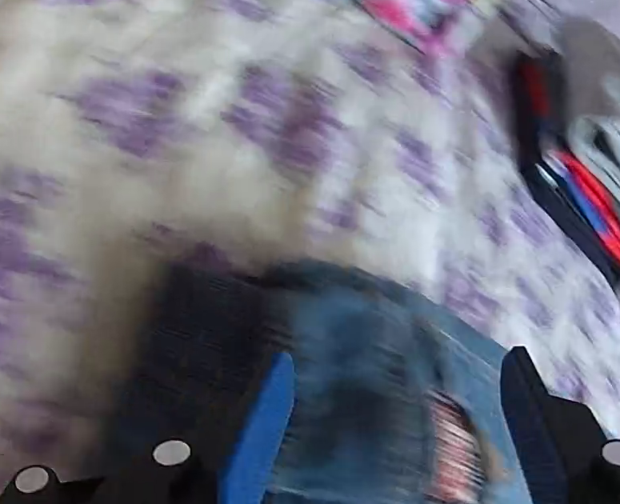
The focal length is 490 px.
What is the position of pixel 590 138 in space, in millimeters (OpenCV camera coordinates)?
(266, -110, 408)

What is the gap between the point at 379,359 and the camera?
0.157 meters

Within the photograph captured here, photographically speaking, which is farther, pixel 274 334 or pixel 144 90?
pixel 144 90

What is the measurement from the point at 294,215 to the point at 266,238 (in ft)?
0.064

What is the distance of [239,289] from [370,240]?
9.6 cm

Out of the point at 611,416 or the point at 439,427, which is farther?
the point at 611,416

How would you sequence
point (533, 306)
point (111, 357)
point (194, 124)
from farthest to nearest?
point (533, 306)
point (194, 124)
point (111, 357)

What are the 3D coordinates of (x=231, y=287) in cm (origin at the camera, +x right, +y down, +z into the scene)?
(-2.5, 1.1, 15.5)

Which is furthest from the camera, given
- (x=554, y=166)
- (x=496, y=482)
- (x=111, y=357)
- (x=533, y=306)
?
(x=554, y=166)

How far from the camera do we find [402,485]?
13.9 cm

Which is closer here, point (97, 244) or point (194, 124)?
point (97, 244)

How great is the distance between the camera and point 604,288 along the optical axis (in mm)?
493

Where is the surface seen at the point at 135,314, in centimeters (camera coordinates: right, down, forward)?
(-5.8, 2.0, 15.4)

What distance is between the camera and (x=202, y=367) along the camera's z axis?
0.460 feet

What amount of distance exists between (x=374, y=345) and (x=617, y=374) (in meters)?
0.416

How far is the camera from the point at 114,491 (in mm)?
70

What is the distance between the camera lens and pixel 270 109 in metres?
0.227

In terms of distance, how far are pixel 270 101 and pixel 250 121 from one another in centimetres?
1.9

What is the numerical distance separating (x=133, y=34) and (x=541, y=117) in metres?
0.416

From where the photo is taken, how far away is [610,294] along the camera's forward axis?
50.4 cm

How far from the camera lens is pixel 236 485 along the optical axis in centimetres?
7.8

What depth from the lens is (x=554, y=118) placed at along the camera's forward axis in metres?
0.437

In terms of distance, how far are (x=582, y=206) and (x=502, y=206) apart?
0.147 meters
